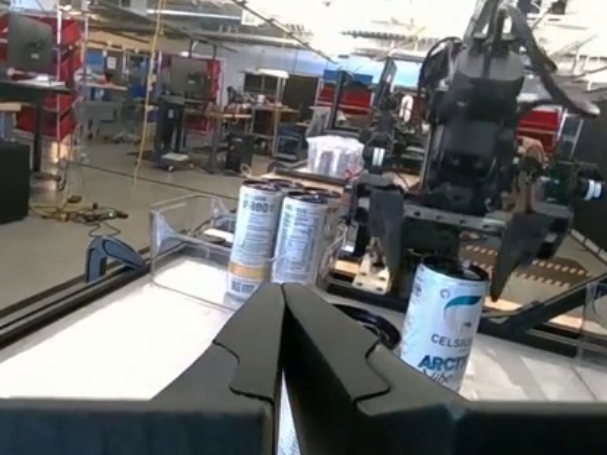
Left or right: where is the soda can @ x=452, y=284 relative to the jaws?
right
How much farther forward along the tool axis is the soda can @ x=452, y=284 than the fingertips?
23.2 centimetres
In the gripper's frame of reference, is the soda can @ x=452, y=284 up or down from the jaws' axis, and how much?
down by 11.4 centimetres
